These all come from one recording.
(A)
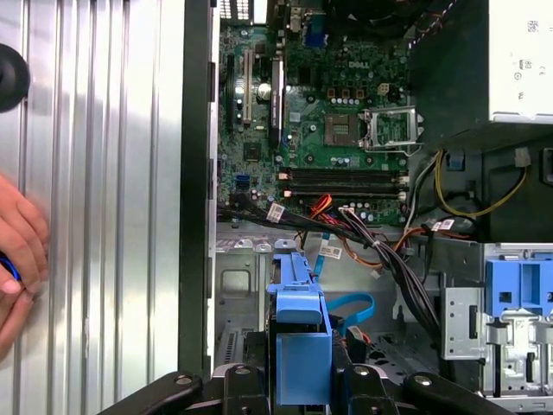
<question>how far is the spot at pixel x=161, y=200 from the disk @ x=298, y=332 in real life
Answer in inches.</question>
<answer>I'd say 13.1 inches.</answer>
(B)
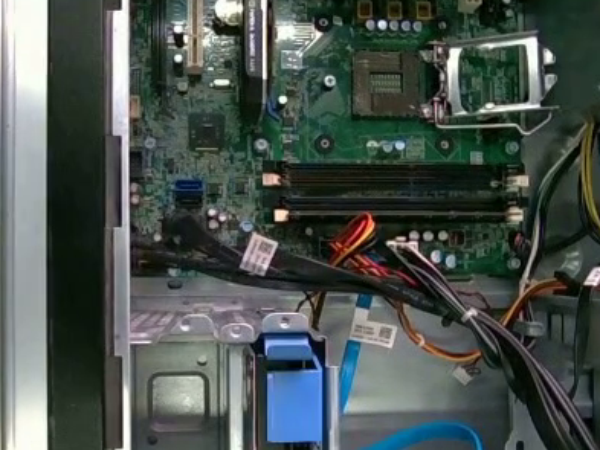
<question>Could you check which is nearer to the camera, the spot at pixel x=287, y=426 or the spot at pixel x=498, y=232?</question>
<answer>The spot at pixel x=287, y=426 is closer.</answer>
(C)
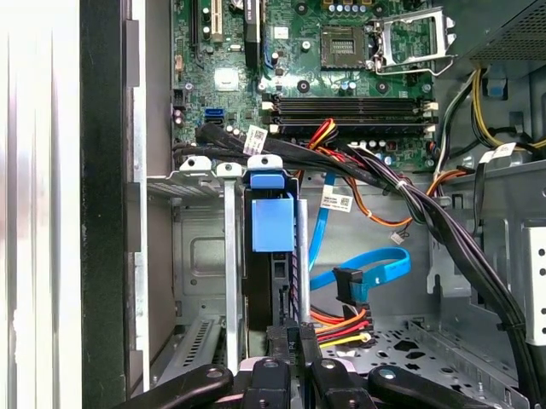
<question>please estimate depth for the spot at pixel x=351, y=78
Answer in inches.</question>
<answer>It's about 12.5 inches away.</answer>
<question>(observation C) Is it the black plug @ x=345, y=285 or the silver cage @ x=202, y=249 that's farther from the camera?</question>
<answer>The silver cage, I'd say.</answer>
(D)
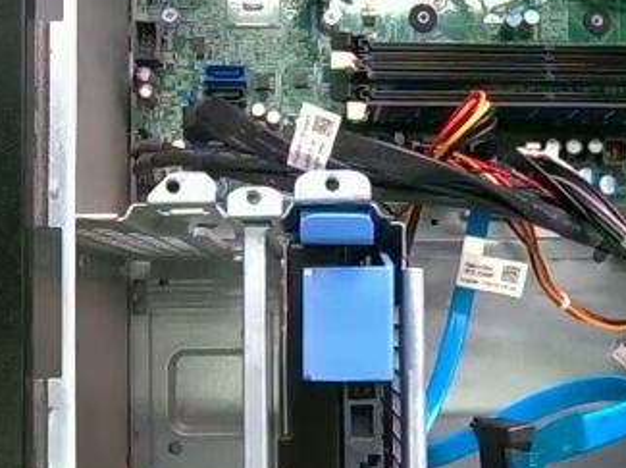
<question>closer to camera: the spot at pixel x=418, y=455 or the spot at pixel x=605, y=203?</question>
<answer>Closer: the spot at pixel x=418, y=455</answer>
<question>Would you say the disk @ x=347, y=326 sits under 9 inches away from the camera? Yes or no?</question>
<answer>yes</answer>
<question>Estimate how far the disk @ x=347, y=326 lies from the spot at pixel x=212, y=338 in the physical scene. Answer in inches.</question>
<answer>Around 6.3 inches.</answer>
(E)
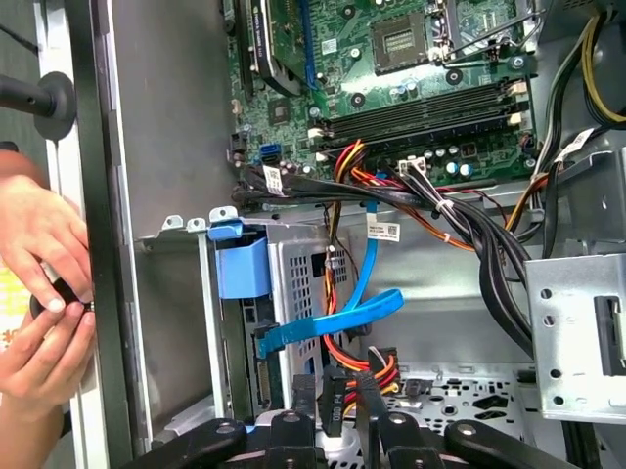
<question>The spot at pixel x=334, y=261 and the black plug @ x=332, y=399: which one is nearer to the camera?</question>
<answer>Should be the black plug @ x=332, y=399.</answer>
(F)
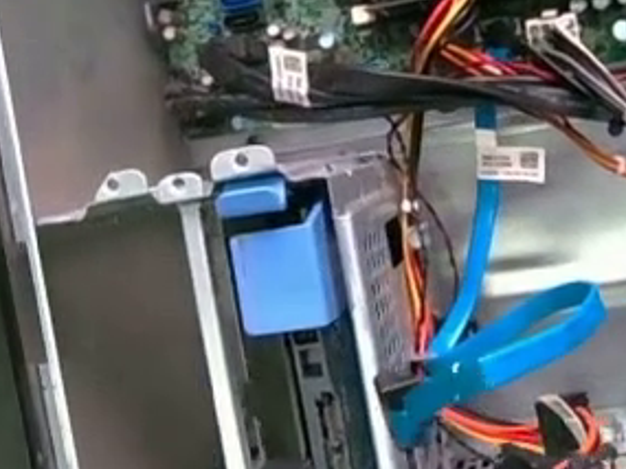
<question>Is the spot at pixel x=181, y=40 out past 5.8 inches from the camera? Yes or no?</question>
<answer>yes</answer>
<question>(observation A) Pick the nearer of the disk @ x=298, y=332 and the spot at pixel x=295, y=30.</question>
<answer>the disk @ x=298, y=332</answer>
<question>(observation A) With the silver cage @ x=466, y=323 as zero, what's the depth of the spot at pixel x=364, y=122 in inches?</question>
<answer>Roughly 5.6 inches.</answer>
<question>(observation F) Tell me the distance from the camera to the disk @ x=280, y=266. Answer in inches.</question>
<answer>Estimated at 8.8 inches.</answer>
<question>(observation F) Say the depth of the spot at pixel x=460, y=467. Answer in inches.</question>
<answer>Maybe 12.9 inches.</answer>
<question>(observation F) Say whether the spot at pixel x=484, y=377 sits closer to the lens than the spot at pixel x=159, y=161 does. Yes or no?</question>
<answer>yes</answer>
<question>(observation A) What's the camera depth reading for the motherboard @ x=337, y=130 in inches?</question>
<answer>Close to 16.8 inches.</answer>
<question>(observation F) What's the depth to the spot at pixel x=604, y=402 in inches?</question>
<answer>It's roughly 14.2 inches from the lens.</answer>
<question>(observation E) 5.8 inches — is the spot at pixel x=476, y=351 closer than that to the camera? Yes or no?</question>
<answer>no</answer>
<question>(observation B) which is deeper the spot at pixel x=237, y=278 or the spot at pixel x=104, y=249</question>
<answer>The spot at pixel x=237, y=278, I'd say.</answer>
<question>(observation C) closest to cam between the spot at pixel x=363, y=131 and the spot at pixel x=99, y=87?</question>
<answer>I'd say the spot at pixel x=99, y=87.</answer>
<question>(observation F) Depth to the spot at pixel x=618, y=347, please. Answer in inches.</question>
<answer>About 14.0 inches.</answer>
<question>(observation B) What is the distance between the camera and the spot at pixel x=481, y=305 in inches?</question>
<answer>The spot at pixel x=481, y=305 sits about 15.3 inches away.</answer>
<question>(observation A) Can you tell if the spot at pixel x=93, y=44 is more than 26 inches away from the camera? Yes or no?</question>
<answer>no</answer>
